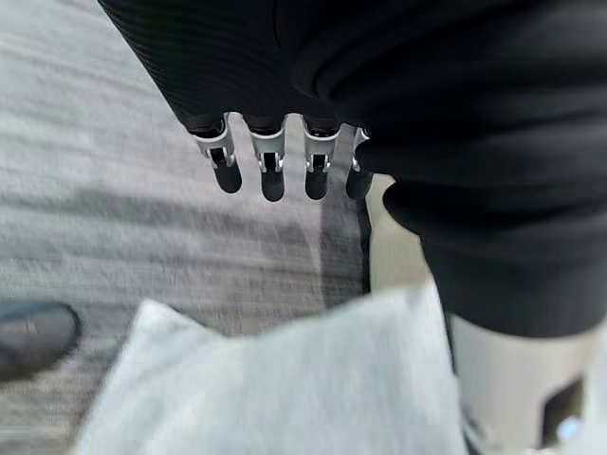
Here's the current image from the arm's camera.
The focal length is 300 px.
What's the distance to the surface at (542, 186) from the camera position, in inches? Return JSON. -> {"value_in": 2.0}
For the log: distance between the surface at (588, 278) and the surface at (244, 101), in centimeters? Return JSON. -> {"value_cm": 9.7}
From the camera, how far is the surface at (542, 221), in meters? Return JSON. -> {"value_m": 0.054}
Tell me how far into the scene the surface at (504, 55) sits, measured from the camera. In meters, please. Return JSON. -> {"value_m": 0.043}
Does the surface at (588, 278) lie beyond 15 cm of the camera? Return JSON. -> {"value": false}
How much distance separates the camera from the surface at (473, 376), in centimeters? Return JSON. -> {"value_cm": 8.5}
